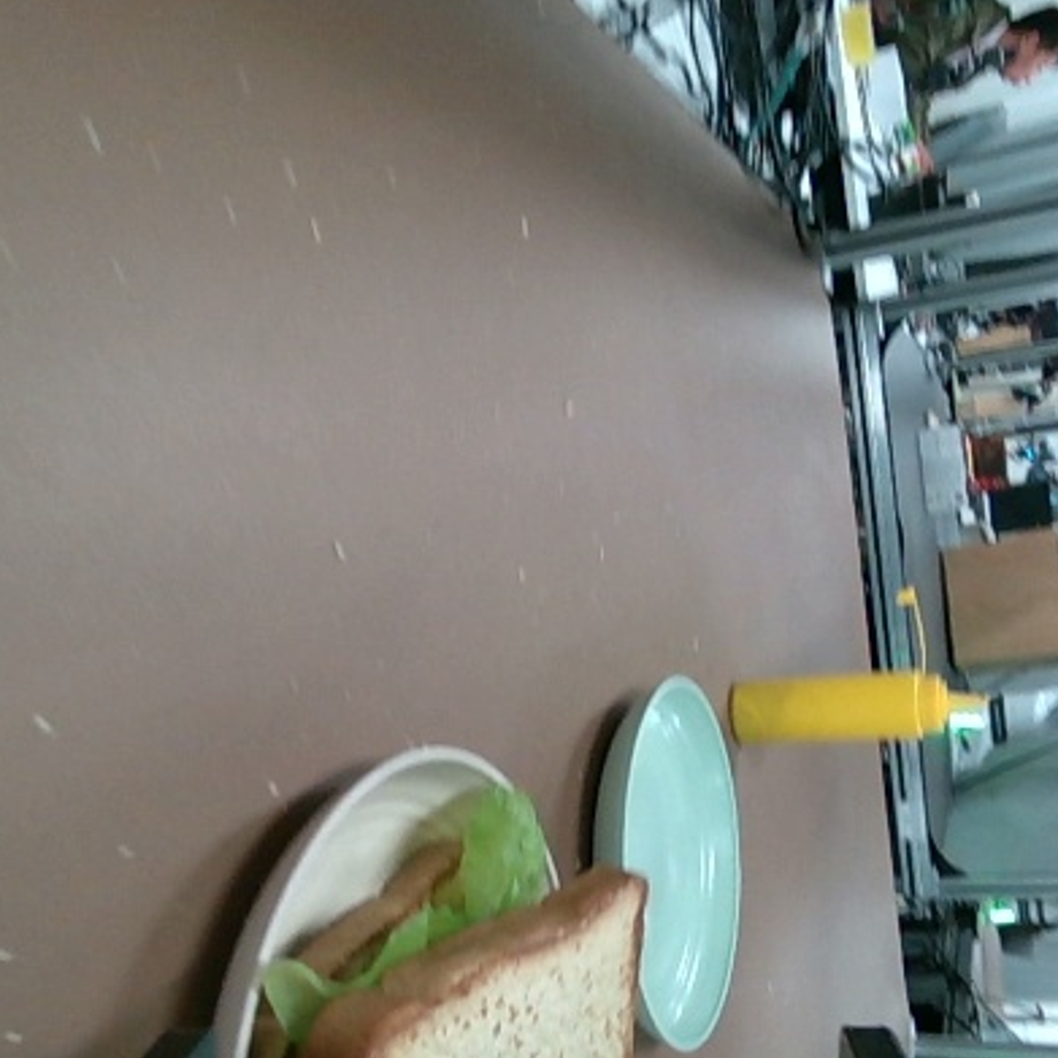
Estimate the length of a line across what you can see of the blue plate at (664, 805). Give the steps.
Real span ≈ 19.2 cm
Edges: (659, 689), (677, 1048)
Apparent span = √((677 − 659)² + (1048 − 689)²) = 359 px
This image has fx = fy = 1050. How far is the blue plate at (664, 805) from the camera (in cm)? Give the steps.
Depth = focal length × real span ÷ apparent span = 1050 × 19.2 ÷ 359 = 56.2 cm
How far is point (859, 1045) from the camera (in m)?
0.140
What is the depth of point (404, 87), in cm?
41.0
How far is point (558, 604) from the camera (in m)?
0.510
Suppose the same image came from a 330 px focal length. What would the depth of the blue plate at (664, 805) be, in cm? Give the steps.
Depth = focal length × real span ÷ apparent span = 330 × 19.2 ÷ 359 = 17.6 cm
